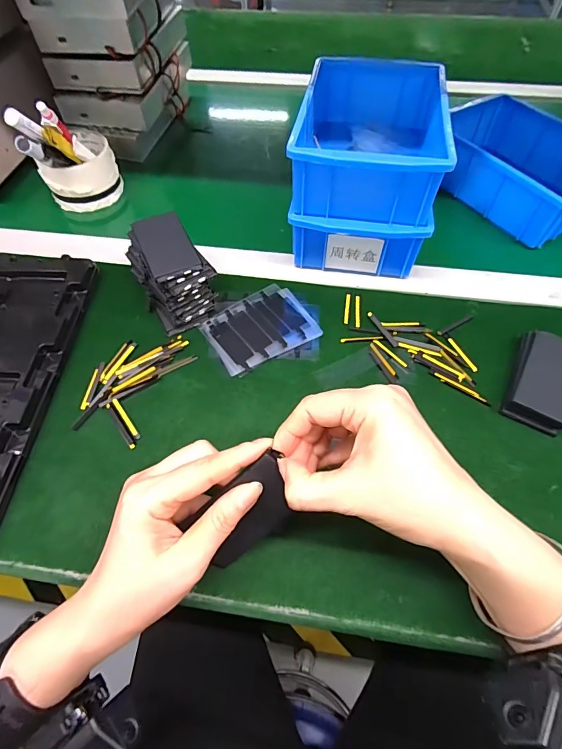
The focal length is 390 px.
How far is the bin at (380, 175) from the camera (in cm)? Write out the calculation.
Opposite edges: (286, 149), (455, 149)
Physical size ~ 16.8 cm
Size in pixels = 455 - 286 = 169 px
Distance from the camera = focal length * physical size / size in pixels = 390 * 16.8 / 169 = 38.8 cm
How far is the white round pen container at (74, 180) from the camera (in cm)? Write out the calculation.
Opposite edges: (75, 133), (117, 201)
Physical size ~ 9.8 cm
Size in pixels = sqrt((117 - 75)**2 + (201 - 133)**2) = 80 px
Distance from the camera = focal length * physical size / size in pixels = 390 * 9.8 / 80 = 47.8 cm
